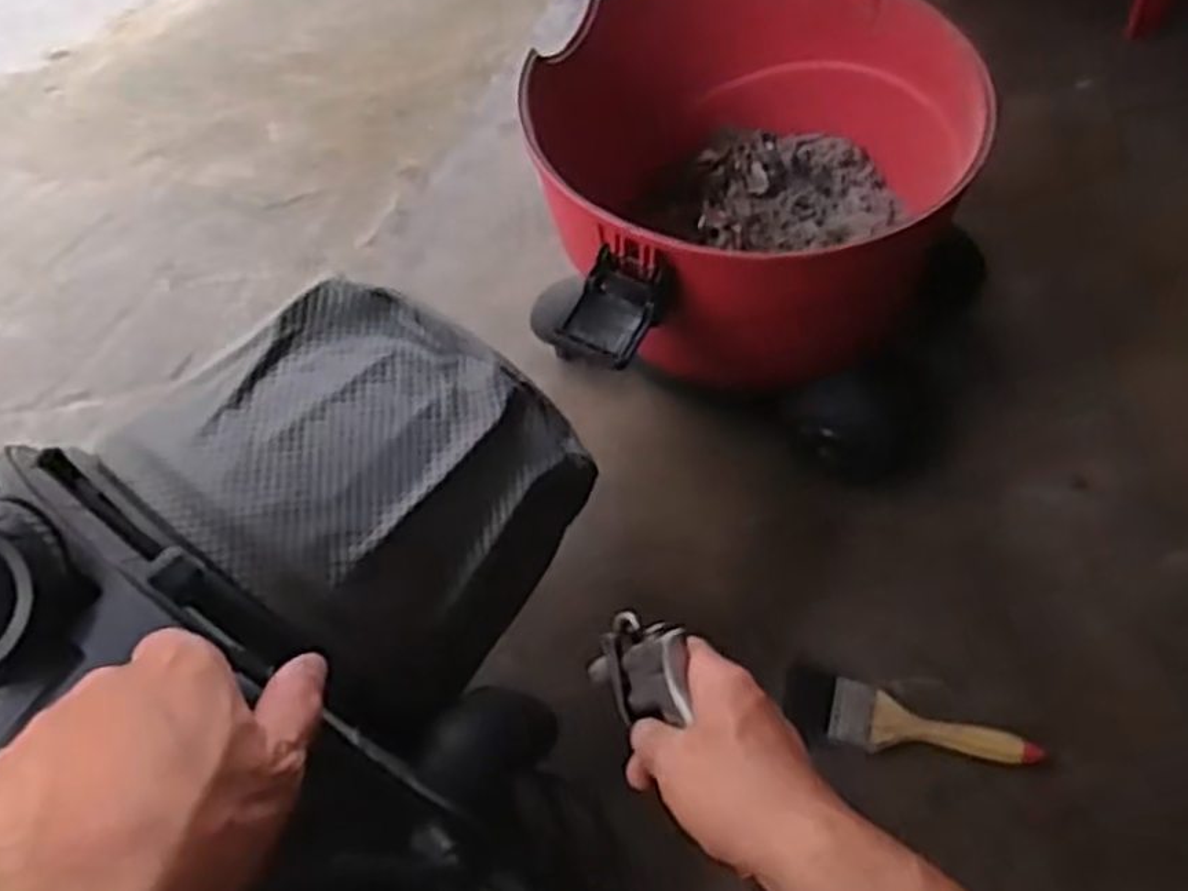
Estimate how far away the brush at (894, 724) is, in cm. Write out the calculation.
Edge pixels: (786, 673), (1040, 761)
Real size across the view ≈ 19.5 cm
Size in pixels = √((1040 - 786)² + (761 - 673)²) = 269 px
Focal length ≈ 990 px
Distance = focal length × real size / size in pixels = 990 × 19.5 / 269 = 71.8 cm
